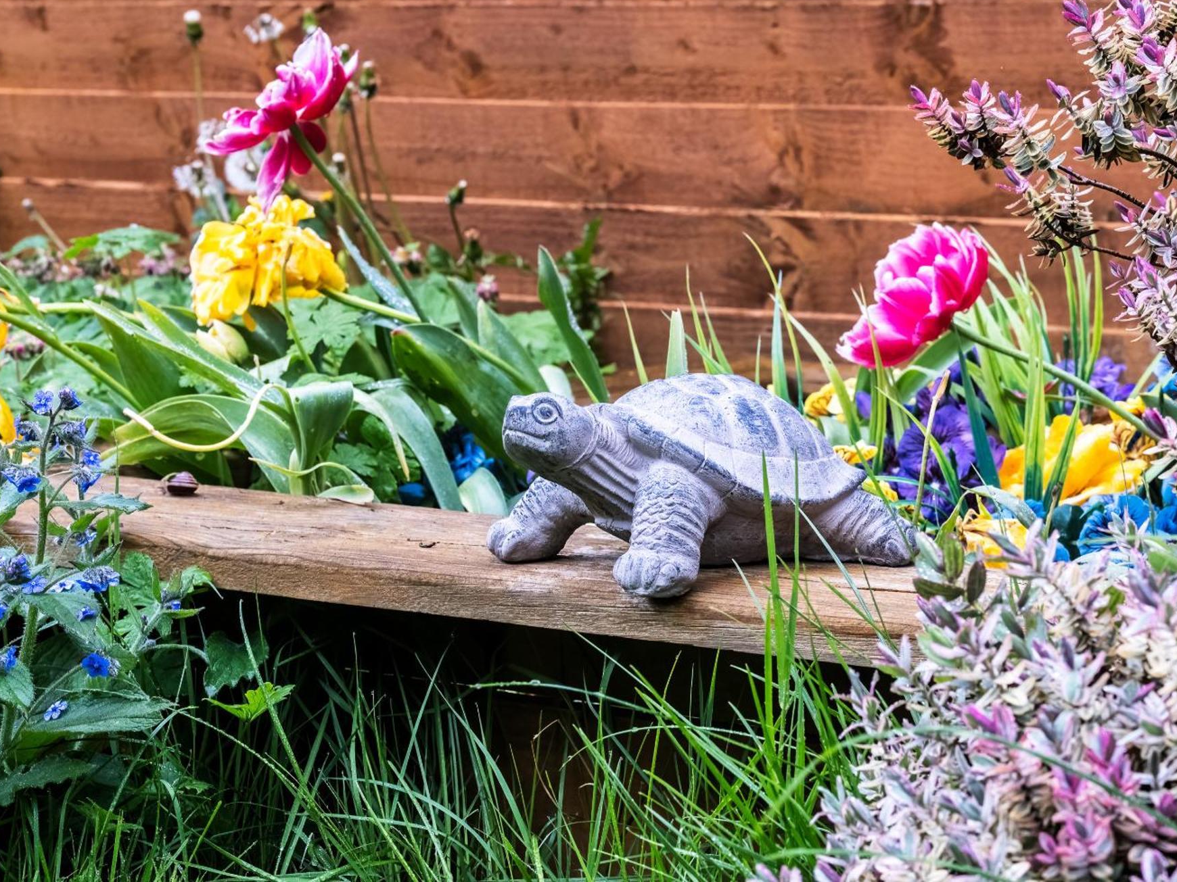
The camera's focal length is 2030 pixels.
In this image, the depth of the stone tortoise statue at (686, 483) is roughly 1.23 m.
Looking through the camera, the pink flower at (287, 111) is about 1.44 m away.
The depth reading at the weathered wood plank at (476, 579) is 1.29 m.
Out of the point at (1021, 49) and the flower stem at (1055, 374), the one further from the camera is the point at (1021, 49).
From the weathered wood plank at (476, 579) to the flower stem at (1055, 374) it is 0.38 m.
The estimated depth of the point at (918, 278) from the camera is 1.24 m.
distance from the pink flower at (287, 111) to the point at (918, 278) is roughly 0.48 m
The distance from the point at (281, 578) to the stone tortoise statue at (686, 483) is 0.30 m.
